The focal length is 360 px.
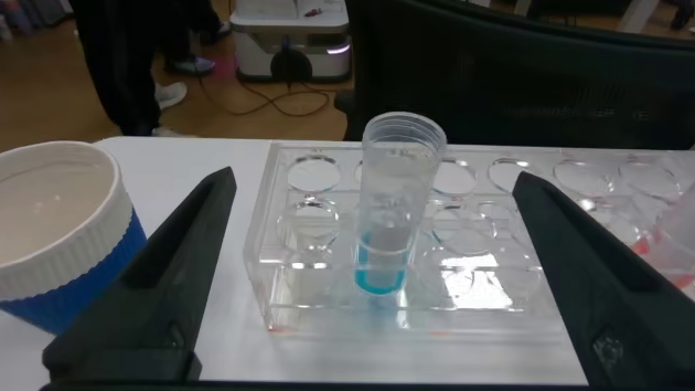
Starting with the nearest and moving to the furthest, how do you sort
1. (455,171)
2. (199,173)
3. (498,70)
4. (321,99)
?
1. (455,171)
2. (199,173)
3. (498,70)
4. (321,99)

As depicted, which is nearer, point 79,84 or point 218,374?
point 218,374

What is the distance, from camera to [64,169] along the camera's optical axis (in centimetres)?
16.6

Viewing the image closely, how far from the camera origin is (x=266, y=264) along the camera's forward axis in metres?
0.159

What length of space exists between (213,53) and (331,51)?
0.757 metres

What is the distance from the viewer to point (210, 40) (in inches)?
81.13

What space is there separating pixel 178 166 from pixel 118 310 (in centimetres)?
24.3

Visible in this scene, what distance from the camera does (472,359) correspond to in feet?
0.623

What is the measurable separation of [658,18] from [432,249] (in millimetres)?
3296

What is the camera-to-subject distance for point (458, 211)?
19.3 centimetres

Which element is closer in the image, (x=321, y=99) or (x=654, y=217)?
(x=654, y=217)

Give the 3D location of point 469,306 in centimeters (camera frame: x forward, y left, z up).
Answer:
(19.1, -6.5, -5.9)

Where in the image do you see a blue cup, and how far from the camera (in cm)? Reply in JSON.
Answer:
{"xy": [52, 246], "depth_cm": 12.8}

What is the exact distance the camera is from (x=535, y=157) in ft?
0.696

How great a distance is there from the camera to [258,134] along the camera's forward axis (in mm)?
1499

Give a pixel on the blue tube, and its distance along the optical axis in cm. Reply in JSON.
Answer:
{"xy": [396, 208], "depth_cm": 13.9}

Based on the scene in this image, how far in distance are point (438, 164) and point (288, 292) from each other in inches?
4.28

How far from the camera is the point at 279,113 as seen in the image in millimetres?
1607

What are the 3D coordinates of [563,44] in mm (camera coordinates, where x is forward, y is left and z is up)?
(288, -175, 122)
